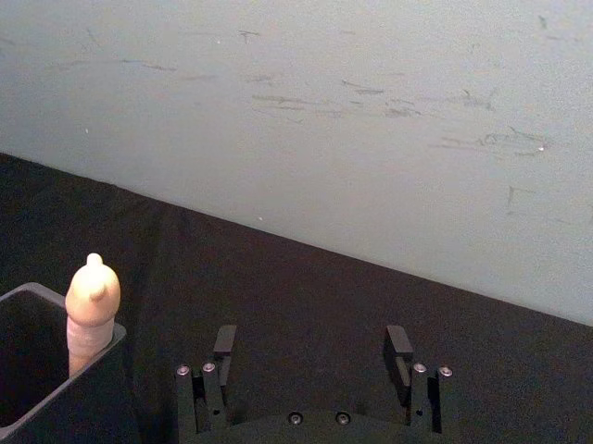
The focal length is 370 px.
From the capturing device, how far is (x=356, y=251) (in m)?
0.419

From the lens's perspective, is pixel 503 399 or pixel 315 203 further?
pixel 315 203

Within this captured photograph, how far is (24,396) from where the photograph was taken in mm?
182

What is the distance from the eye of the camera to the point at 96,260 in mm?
129

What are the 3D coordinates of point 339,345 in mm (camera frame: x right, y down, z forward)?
(38, 103, 304)

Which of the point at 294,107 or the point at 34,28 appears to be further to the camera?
the point at 34,28

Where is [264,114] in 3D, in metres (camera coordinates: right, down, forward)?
(-0.032, -0.116, 0.391)

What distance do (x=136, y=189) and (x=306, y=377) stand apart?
1.273 ft

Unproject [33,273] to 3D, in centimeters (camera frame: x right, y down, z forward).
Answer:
(-26.1, 5.1, 36.2)

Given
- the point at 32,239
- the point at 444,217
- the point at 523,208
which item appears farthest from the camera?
the point at 32,239

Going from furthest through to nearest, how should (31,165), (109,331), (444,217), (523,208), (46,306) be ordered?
1. (31,165)
2. (444,217)
3. (523,208)
4. (46,306)
5. (109,331)

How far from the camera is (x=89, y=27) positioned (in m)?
0.436

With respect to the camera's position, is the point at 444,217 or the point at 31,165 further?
the point at 31,165

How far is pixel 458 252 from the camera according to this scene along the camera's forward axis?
36.7cm

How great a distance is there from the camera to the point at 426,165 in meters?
0.342

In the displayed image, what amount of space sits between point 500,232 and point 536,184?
0.054 m

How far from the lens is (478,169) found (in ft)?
1.064

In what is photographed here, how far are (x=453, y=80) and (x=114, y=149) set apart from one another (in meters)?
0.443

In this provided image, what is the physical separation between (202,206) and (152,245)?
3.99 inches

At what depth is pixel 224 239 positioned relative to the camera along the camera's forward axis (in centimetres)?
42.8

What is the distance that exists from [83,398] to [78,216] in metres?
0.385

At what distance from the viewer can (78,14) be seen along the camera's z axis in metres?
0.434

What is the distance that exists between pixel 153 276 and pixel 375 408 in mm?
241
